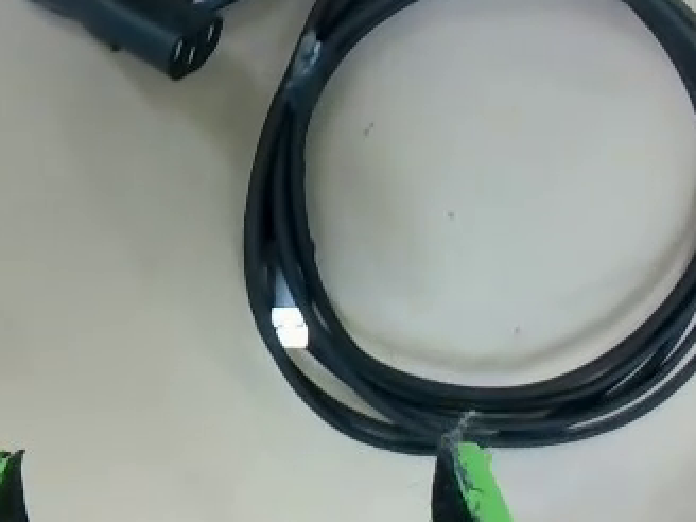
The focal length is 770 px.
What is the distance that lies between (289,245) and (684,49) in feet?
0.47

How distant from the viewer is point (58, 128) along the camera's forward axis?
0.22 m

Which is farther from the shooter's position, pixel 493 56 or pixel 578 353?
pixel 578 353

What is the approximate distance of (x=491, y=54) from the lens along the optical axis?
0.23 metres

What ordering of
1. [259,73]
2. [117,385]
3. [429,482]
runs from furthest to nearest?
[429,482] > [117,385] > [259,73]

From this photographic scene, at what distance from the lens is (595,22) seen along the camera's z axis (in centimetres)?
23.0

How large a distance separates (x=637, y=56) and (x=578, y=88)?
0.96 inches

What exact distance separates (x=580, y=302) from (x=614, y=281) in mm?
14

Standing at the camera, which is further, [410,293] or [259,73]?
[410,293]

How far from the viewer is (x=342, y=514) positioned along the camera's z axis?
0.869 ft

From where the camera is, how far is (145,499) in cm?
25.5

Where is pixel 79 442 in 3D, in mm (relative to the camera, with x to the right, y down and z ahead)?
(-91, 63, 247)

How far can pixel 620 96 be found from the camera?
237mm

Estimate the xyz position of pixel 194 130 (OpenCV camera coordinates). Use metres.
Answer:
(-0.046, -0.039, 0.225)

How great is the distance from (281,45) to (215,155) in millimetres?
39

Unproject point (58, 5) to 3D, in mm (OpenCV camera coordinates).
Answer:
(-80, -73, 198)

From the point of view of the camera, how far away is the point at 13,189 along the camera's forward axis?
222 millimetres

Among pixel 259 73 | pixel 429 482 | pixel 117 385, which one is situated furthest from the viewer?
pixel 429 482

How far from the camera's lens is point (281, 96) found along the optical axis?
213 millimetres

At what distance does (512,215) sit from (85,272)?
0.14 meters

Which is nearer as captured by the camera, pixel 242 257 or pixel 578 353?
pixel 242 257

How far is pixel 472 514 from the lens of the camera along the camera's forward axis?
115 millimetres

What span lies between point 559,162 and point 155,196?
0.419 feet
